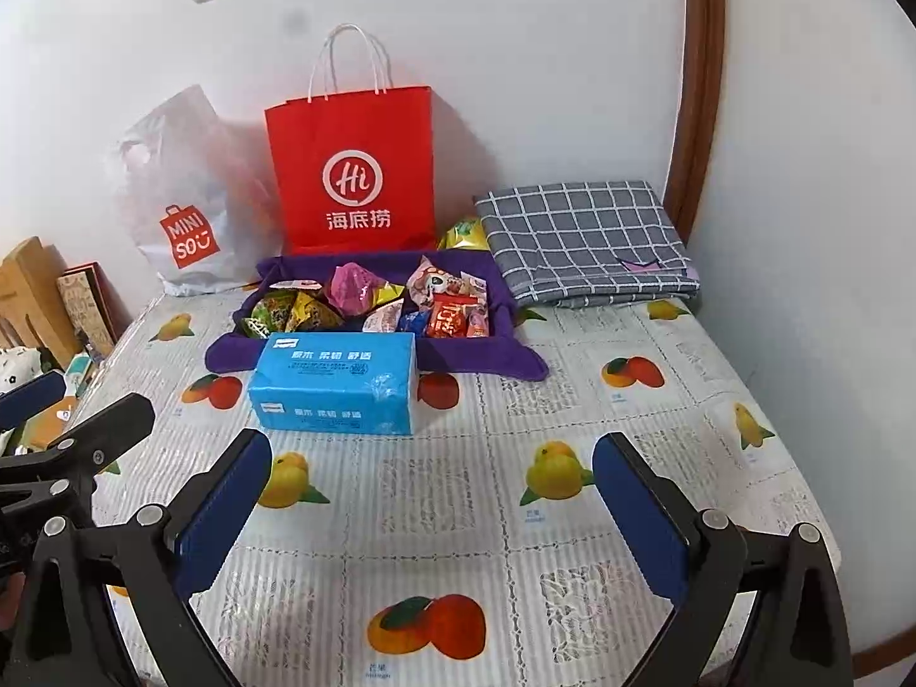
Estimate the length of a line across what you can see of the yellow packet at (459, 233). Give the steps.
Real size ≈ 6.4 cm
Edges: (445, 233), (486, 233)
Size in the image = 486 − 445 = 41 px
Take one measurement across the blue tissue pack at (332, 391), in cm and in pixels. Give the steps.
Real size ≈ 10.0 cm
Edges: (332, 332), (332, 433)
Size in the image = 433 − 332 = 101 px
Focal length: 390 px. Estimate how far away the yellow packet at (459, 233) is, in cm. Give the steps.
Distance = focal length × real size / size in the image = 390 × 6.4 / 41 = 60.9 cm
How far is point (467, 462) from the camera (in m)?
0.332
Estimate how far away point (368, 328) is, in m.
0.449
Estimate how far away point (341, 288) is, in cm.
46.2
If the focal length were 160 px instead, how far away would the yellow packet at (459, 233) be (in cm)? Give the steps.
Distance = focal length × real size / size in the image = 160 × 6.4 / 41 = 25.0 cm
